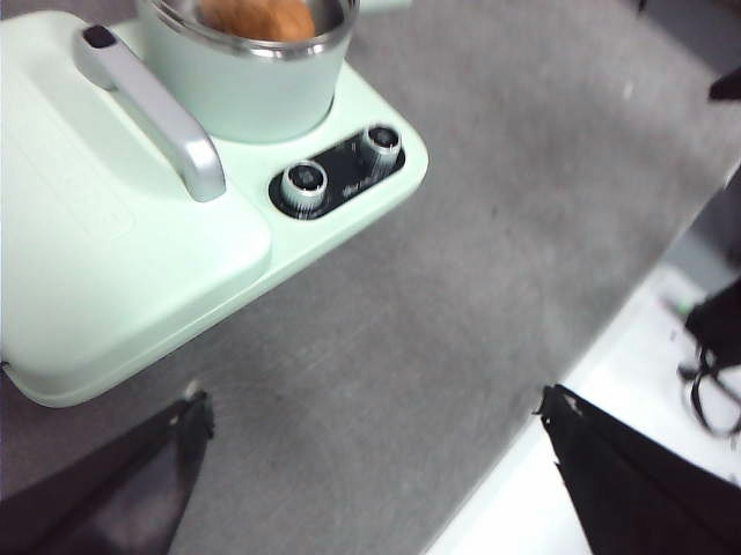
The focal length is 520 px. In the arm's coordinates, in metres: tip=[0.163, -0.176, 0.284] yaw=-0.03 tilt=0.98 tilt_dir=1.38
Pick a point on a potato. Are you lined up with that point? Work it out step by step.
Potato: at (257, 17)
Where the gripper would land if lowered straight down: (286, 553)
Error right in the image ≈ -0.066 m
Error up in the image ≈ 0.328 m
Image right, in the arm's axes = (cos(yaw), sin(yaw)) = (cos(-0.03), sin(-0.03)) = (1.000, -0.030)
Image up, in the arm's axes = (-sin(yaw), cos(yaw)) = (0.030, 1.000)
Move = error right · image right + error up · image up = -0.066 · (1.000, -0.030) + 0.328 · (0.030, 1.000) = (-0.056, 0.330) m
Target = tip + move = (0.163, -0.176) + (-0.056, 0.330) = (0.107, 0.154) m
Distance to move = √((-0.056)² + 0.330²) = 0.335 m
Lined up (within 0.02 m)? 0.335 ≥ 0.02, so no
